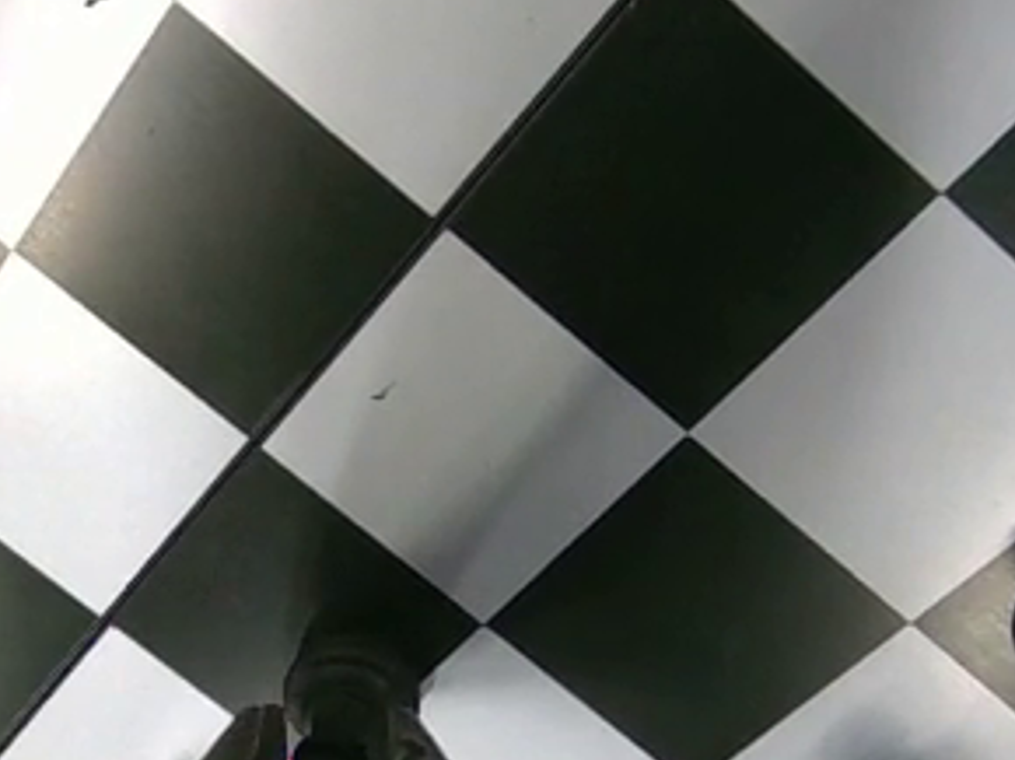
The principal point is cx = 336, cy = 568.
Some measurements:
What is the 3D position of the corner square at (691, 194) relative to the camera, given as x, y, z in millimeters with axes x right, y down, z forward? (33, -34, 126)
